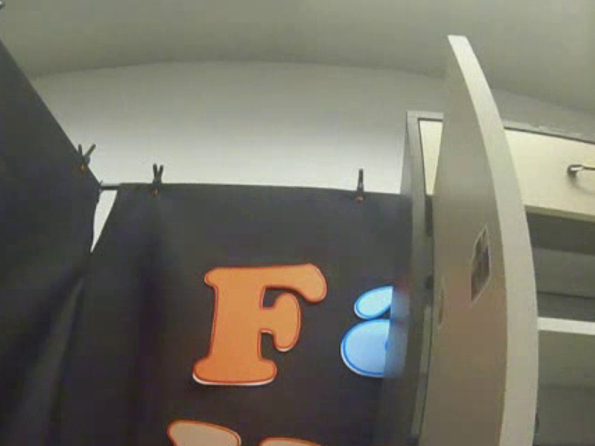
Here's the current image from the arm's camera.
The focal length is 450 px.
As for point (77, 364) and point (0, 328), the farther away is point (77, 364).
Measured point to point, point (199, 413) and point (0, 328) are 44.6 cm apart.
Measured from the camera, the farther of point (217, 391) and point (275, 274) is point (275, 274).
